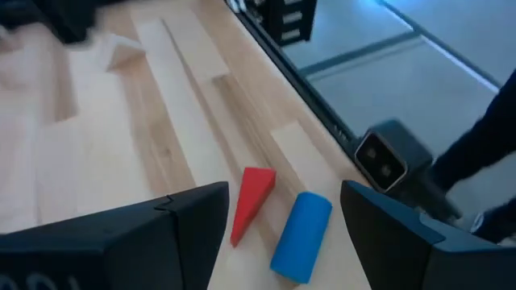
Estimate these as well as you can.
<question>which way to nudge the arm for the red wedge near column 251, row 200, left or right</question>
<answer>Left</answer>
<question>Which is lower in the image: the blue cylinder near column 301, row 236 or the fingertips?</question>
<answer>The blue cylinder near column 301, row 236</answer>
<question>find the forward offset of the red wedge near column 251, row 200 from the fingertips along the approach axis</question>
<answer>3.1 in</answer>
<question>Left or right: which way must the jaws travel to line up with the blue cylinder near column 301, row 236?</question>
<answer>Right</answer>
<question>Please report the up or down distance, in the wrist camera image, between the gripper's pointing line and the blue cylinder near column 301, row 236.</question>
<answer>Down by 2.7 in</answer>
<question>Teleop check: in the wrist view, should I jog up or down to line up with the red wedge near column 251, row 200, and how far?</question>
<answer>Down by 2.0 in</answer>
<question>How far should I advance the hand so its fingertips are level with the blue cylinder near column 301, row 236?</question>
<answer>2.3 in</answer>
